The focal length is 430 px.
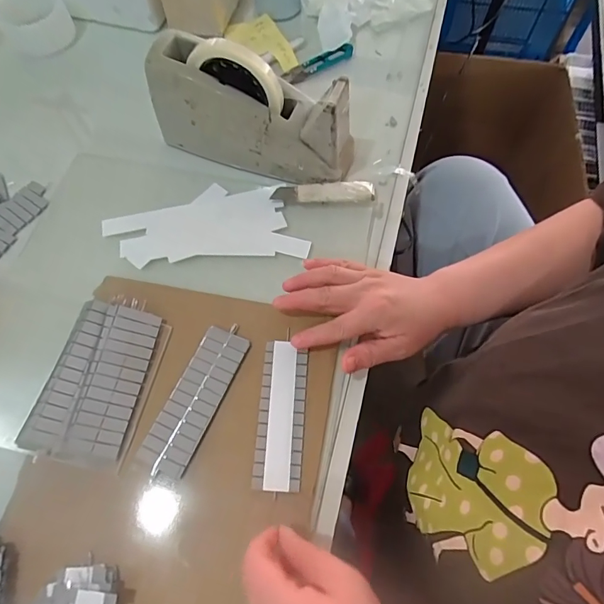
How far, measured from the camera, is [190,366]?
388 millimetres

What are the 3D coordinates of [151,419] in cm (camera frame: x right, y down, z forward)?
(-12.8, 10.0, 36.8)

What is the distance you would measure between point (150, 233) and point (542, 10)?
1701 millimetres

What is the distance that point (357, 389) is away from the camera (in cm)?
39.6

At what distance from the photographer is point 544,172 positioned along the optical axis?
1.222 meters

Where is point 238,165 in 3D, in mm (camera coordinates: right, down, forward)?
(-71, -154, 489)

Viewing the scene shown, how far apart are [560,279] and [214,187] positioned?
350mm

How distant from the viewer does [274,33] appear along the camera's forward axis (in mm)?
569

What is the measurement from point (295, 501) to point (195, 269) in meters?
0.237

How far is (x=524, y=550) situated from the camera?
0.756 ft

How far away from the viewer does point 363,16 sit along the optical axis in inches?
23.12

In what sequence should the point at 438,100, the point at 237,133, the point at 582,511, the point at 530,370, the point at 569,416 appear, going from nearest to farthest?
the point at 582,511, the point at 569,416, the point at 530,370, the point at 237,133, the point at 438,100

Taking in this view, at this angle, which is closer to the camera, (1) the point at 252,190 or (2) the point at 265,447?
(2) the point at 265,447

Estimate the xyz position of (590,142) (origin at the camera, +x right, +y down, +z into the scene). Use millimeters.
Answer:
(838, -464, 1260)

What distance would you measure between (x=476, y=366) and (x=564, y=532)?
0.406ft

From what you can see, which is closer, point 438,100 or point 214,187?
point 214,187

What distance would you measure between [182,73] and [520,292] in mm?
381

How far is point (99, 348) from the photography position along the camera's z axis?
1.229ft

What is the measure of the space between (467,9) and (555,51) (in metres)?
0.338

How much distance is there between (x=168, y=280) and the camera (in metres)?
0.435

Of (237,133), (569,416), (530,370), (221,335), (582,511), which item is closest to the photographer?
(582,511)

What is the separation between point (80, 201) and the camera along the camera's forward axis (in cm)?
47.7
